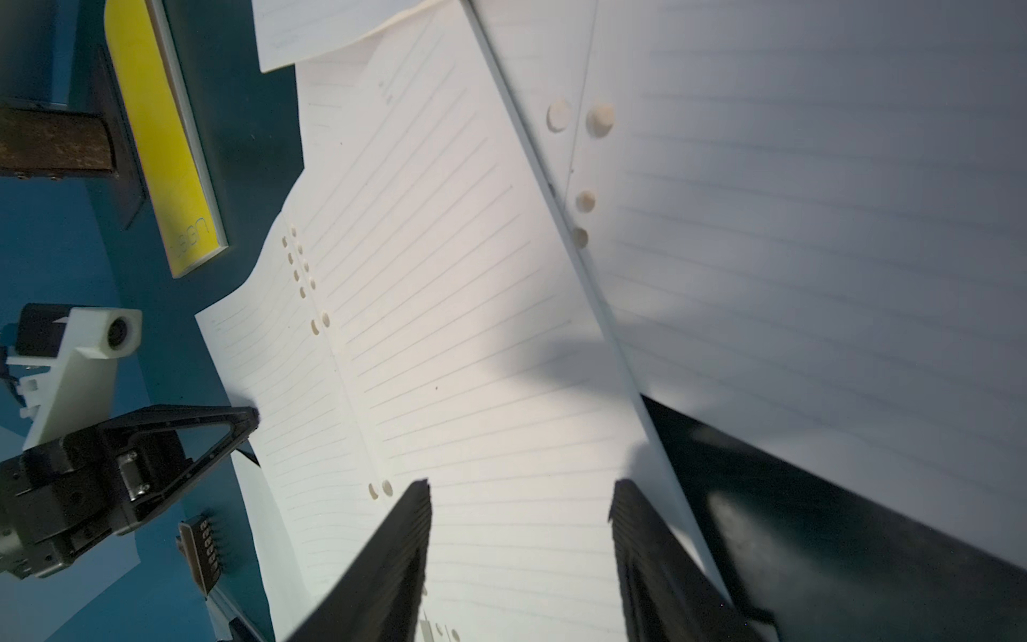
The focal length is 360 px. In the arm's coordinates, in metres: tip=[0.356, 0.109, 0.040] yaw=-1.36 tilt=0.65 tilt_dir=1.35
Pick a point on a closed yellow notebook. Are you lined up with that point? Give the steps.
Closed yellow notebook: pixel (166, 139)
Spot straight below the gripper: (565, 457)
Offset right in the image ≈ -0.345 m
Offset up in the image ≈ 0.130 m
Image right, in the arm's axes = (cos(yaw), sin(yaw)) = (cos(-1.36), sin(-1.36)) = (0.209, -0.978)
Image up, in the arm's axes = (-sin(yaw), cos(yaw)) = (0.978, 0.209)
Move = offset right × image right + offset up × image up = -0.345 × (0.209, -0.978) + 0.130 × (0.978, 0.209) = (0.055, 0.365) m
New position = tip + move = (0.356, 0.109) + (0.055, 0.365) = (0.411, 0.474) m
Length of the move = √(0.055² + 0.365²) = 0.369 m
Lined up (within 0.02 m)? 0.369 ≥ 0.02, so no
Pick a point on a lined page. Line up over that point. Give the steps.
Lined page: pixel (444, 334)
Spot straight below the gripper: (565, 457)
Offset right in the image ≈ -0.052 m
Offset up in the image ≈ 0.031 m
Image right, in the arm's axes = (cos(yaw), sin(yaw)) = (cos(-1.36), sin(-1.36)) = (0.209, -0.978)
Image up, in the arm's axes = (-sin(yaw), cos(yaw)) = (0.978, 0.209)
Move = offset right × image right + offset up × image up = -0.052 × (0.209, -0.978) + 0.031 × (0.978, 0.209) = (0.019, 0.057) m
New position = tip + move = (0.356, 0.109) + (0.019, 0.057) = (0.375, 0.166) m
Length of the move = √(0.019² + 0.057²) = 0.060 m
Lined up before the move (within 0.02 m)? 0.060 ≥ 0.02, so no
